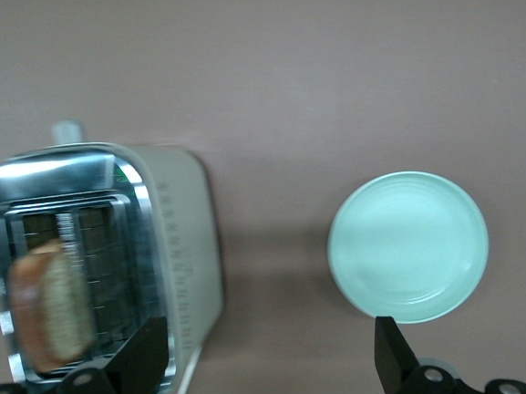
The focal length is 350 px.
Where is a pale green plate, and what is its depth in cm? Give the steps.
Pixel: (407, 241)
Edges: (328, 247), (487, 247)
Span in the image = 487 − 328 = 159 px
Real span ≈ 20.2 cm
Distance = focal length × real span / span in the image = 350 × 20.2 / 159 = 44.5 cm
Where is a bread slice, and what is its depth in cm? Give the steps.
Pixel: (47, 292)
Edges: (34, 248), (64, 365)
Span in the image = √((64 − 34)² + (365 − 248)²) = 121 px
Real span ≈ 10.1 cm
Distance = focal length × real span / span in the image = 350 × 10.1 / 121 = 29.2 cm
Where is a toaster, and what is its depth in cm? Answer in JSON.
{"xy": [124, 212], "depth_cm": 30.3}
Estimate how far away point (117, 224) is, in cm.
30.6
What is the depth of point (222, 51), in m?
0.46
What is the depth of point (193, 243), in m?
0.39
